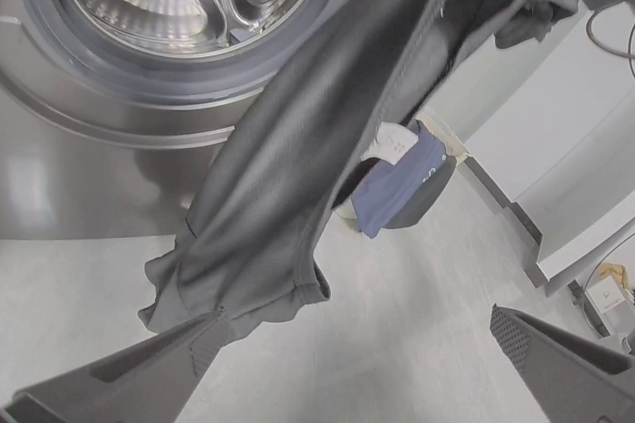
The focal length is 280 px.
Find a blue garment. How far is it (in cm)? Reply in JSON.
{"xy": [389, 186], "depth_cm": 65.4}
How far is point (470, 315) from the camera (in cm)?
87.8
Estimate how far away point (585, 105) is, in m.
1.78
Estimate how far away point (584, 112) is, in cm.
179.4
